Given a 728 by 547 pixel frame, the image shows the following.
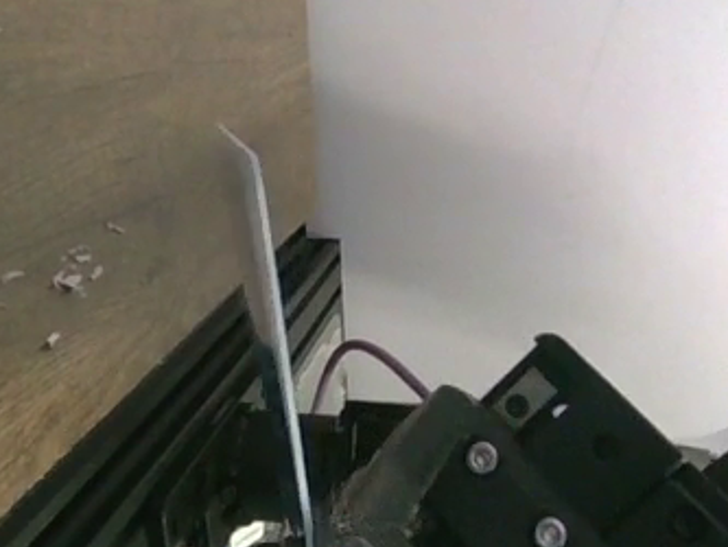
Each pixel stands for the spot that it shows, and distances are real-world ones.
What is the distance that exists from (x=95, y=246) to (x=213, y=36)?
174mm

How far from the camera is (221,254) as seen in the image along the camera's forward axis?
49.5 centimetres

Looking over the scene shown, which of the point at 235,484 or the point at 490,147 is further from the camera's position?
the point at 490,147

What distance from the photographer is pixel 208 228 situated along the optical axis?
0.470 m

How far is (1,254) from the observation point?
0.933 ft

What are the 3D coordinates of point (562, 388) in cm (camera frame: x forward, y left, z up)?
(21.4, -4.8, -2.8)

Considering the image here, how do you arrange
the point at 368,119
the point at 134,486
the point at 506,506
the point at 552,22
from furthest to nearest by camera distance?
the point at 368,119
the point at 552,22
the point at 134,486
the point at 506,506

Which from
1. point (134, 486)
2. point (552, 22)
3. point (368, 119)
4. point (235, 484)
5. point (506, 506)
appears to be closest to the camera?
point (506, 506)

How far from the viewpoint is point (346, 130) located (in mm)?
734

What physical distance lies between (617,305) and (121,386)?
49.1 cm

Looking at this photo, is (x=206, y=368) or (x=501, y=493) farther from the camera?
(x=206, y=368)

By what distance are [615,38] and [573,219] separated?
0.485ft

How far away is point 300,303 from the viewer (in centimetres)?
65.1

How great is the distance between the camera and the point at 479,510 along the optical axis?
0.612 ft

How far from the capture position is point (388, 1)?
69.7 cm

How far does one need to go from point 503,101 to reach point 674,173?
0.147 m

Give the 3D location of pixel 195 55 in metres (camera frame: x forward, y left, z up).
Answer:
(0.446, 0.089, 0.114)

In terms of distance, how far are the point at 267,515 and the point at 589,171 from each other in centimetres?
40.2

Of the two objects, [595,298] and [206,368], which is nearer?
[206,368]

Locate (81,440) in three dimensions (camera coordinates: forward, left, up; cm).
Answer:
(34.4, 11.6, -6.9)

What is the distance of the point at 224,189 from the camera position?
0.491 meters

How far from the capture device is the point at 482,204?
73.7 cm

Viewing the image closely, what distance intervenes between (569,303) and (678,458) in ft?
1.835
